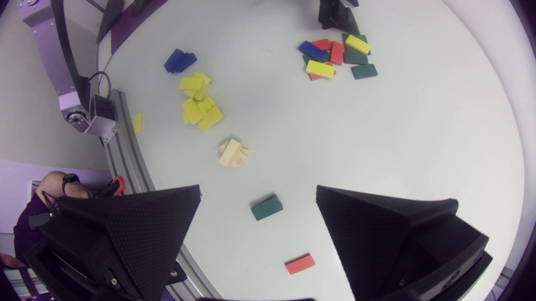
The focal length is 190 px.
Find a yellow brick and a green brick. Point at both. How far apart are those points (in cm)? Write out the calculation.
Yellow brick: at (356, 43), depth ≈ 26.0 cm
Green brick: at (270, 206), depth ≈ 25.6 cm
Offset in the image plane ≈ 29.3 cm
Depth offset = 26.0 − 25.6 = 0.4 cm
Distance = √(offset in the image plane² + depth offset²) = √(29.3² + 0.4²) = 29.3 cm
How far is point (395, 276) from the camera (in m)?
0.039
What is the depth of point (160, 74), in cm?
35.4
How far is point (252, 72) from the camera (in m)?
0.304
